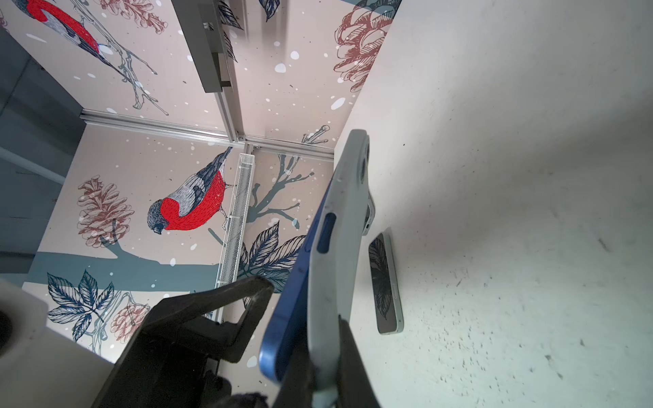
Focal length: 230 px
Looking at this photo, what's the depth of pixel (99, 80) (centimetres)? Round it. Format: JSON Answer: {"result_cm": 72}
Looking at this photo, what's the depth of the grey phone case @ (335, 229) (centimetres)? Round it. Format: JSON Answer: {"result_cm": 11}
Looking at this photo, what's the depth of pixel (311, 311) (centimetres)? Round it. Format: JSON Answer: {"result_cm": 8}
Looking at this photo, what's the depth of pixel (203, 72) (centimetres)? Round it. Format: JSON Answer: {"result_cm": 46}
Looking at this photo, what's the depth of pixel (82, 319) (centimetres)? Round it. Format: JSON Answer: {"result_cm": 70}
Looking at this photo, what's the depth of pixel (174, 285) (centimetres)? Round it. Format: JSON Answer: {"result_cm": 78}
